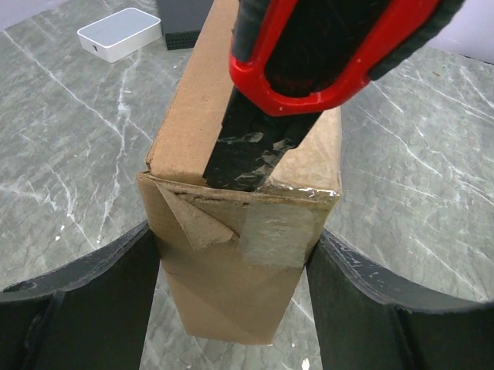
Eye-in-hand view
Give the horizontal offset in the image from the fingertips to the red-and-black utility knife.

right by 18 millimetres

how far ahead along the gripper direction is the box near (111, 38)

359 millimetres

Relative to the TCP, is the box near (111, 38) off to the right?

no

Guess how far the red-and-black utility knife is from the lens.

57 millimetres

